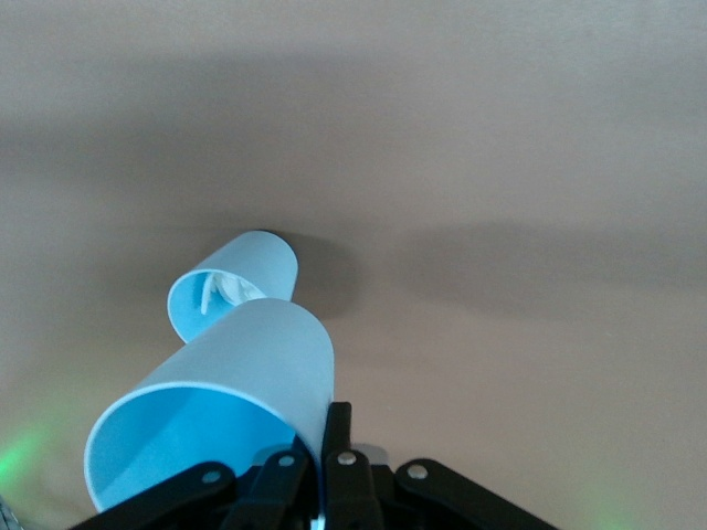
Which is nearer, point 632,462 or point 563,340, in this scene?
point 563,340

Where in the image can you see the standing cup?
(227, 287)

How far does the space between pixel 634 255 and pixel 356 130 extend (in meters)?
0.21

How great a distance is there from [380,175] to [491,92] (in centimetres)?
8.8

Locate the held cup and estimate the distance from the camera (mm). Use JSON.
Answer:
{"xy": [221, 414], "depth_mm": 191}

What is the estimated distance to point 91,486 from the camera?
0.13 m

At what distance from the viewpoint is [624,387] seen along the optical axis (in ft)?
1.16

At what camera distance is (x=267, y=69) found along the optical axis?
10.98 inches

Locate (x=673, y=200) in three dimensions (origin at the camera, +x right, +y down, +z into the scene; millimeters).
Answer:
(207, -43, 276)

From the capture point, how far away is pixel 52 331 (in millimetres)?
442

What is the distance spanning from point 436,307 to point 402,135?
0.14 meters

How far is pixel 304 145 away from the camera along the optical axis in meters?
0.30

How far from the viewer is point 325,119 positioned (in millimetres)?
290

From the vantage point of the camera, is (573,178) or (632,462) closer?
(573,178)

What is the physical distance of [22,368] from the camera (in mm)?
482

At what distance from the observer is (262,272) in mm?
277

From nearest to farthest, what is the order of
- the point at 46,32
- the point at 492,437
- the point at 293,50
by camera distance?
the point at 293,50 → the point at 46,32 → the point at 492,437

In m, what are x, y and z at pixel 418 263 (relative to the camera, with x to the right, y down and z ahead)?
(0.048, -0.003, 0.330)

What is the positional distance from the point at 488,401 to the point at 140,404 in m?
0.31
